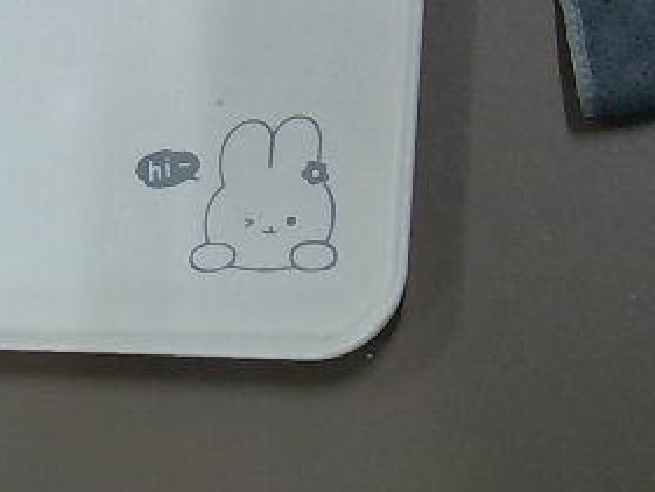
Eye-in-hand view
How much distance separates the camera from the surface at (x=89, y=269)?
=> 17.2in
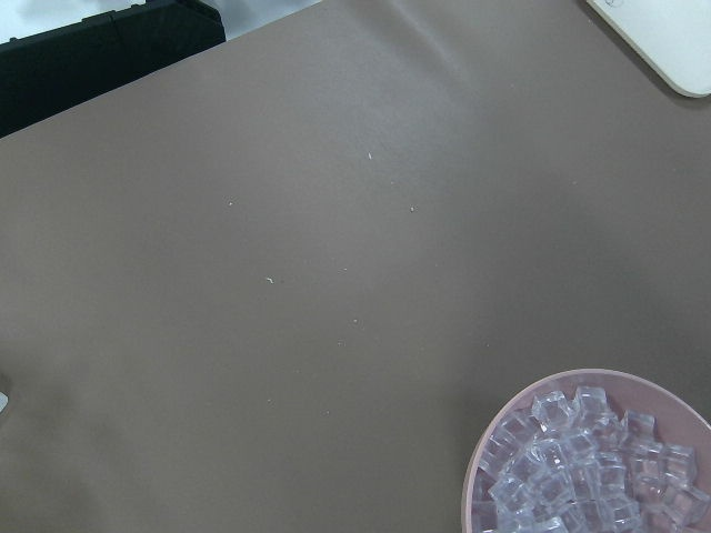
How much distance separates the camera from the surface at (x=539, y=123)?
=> 22.0in
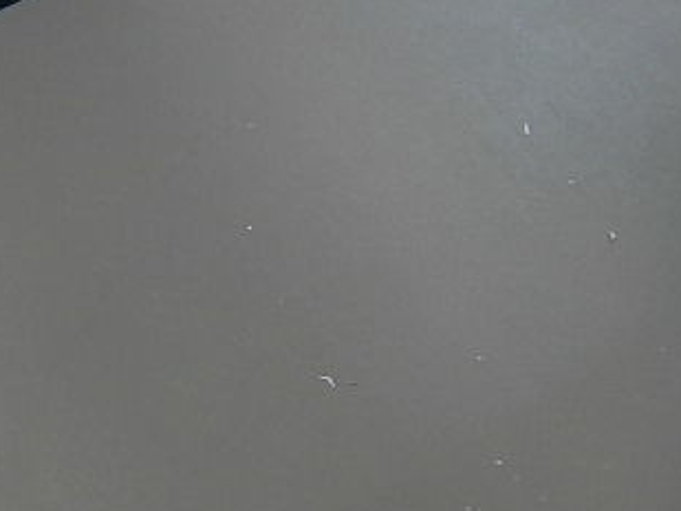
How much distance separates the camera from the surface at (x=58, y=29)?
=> 21.7in
